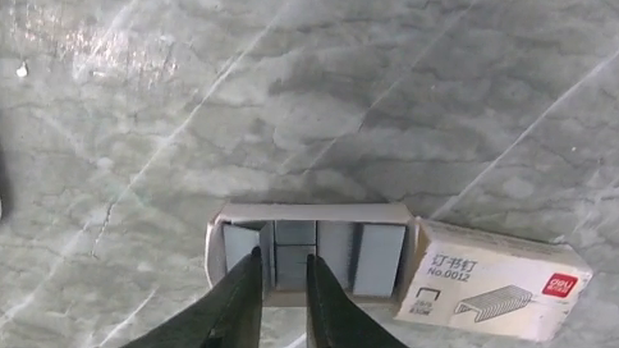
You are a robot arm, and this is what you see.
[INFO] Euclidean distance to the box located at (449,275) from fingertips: 4.9 centimeters
